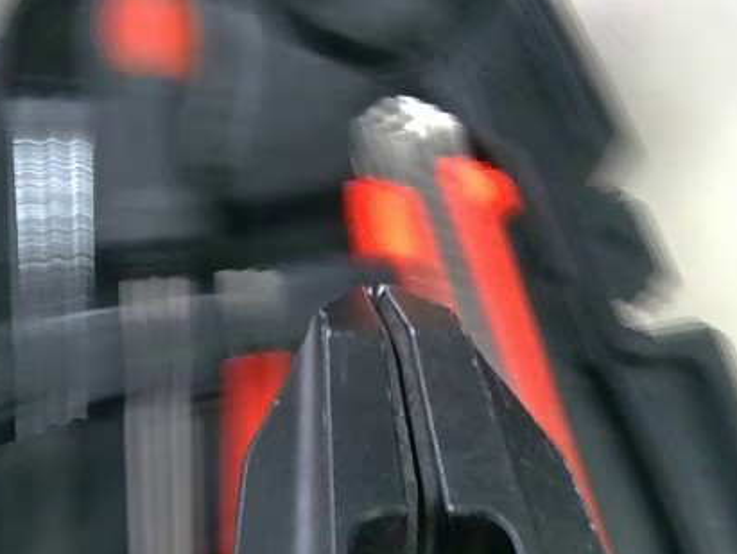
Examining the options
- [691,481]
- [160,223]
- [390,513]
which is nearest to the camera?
[390,513]

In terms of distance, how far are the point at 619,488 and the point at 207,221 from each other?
0.304 feet

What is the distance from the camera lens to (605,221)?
5.15 inches

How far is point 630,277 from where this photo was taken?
126 millimetres

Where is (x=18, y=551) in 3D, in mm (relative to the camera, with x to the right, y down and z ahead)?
(-58, 46, 113)

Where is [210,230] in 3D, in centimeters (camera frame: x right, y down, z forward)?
(-3.3, -1.0, 14.6)

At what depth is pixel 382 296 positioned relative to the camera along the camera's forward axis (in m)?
0.09

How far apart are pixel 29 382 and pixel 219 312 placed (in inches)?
1.50

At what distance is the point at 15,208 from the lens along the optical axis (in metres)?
0.15

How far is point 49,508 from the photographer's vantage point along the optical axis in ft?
0.38

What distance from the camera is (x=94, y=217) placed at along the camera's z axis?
14.2 cm

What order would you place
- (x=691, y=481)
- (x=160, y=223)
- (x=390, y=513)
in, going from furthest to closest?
(x=160, y=223) → (x=691, y=481) → (x=390, y=513)

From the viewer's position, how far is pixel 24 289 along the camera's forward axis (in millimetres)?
139

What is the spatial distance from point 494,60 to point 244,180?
5.9cm

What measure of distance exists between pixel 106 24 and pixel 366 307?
12.0cm

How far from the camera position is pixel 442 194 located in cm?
14.1

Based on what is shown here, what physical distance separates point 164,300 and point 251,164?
0.04 metres

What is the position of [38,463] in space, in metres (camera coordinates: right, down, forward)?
(-0.058, 0.033, 0.121)

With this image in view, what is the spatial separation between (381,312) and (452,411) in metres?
0.02

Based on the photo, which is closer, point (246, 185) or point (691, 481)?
point (691, 481)

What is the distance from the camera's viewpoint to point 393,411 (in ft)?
0.22

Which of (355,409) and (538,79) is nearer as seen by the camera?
(355,409)

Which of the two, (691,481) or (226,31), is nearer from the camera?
(691,481)
